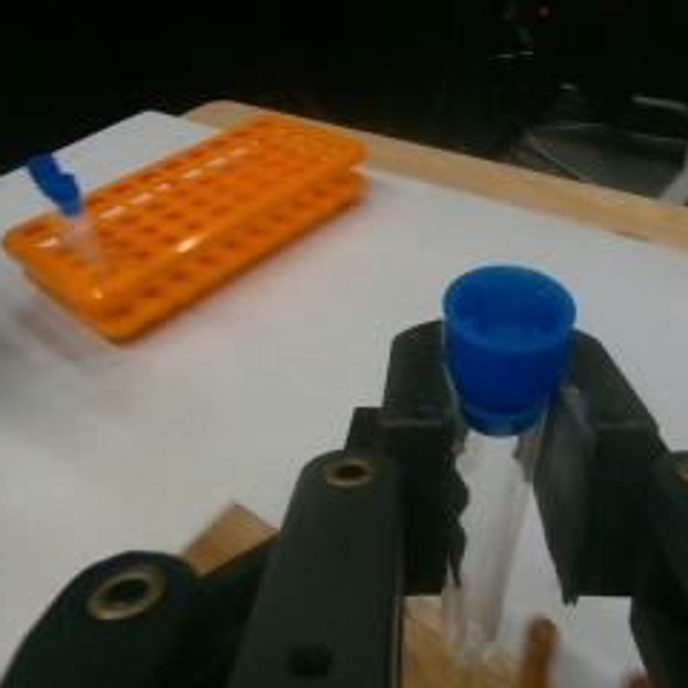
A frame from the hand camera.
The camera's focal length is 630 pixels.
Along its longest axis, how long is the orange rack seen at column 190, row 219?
243 millimetres
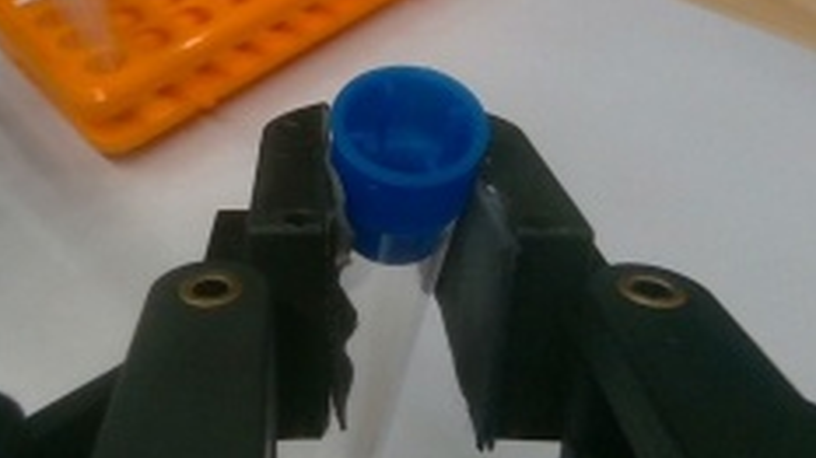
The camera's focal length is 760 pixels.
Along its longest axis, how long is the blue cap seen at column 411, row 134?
23 millimetres
